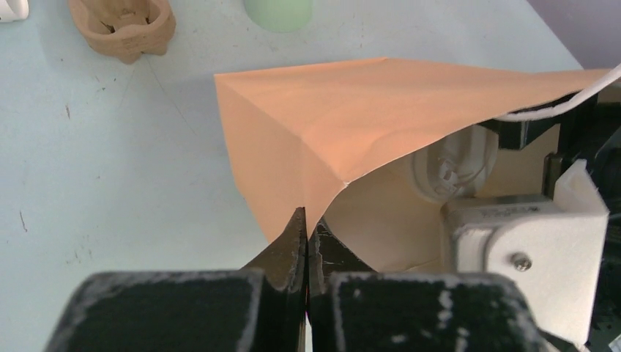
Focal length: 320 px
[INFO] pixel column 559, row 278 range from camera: 0.103 metres.
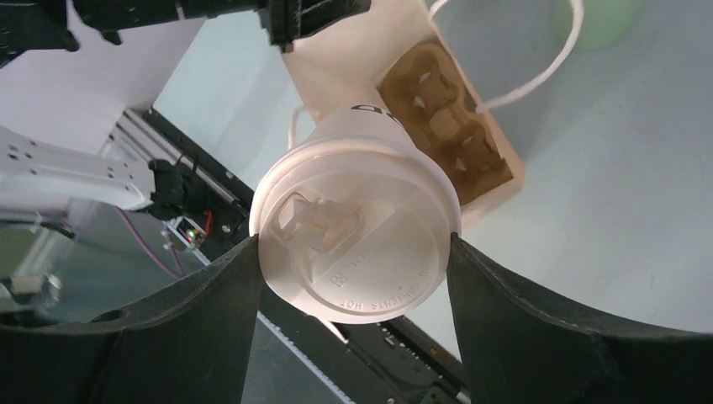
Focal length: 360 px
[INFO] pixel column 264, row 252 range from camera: 0.144 metres.
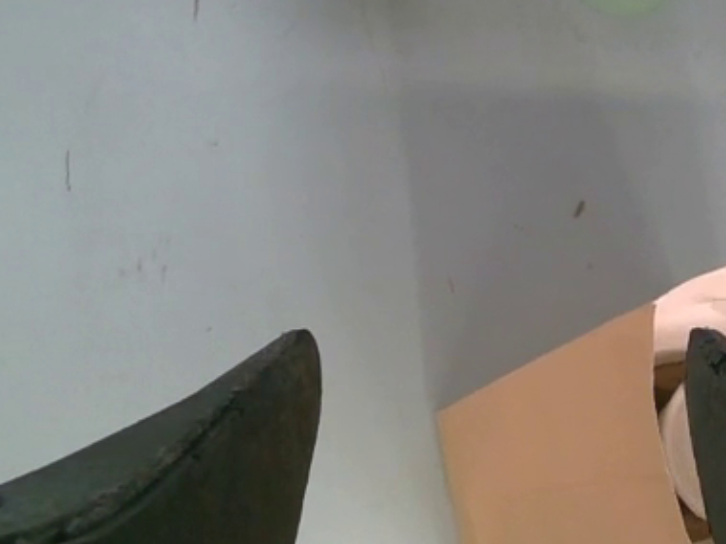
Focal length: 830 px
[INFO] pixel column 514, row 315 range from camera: 0.545 metres.
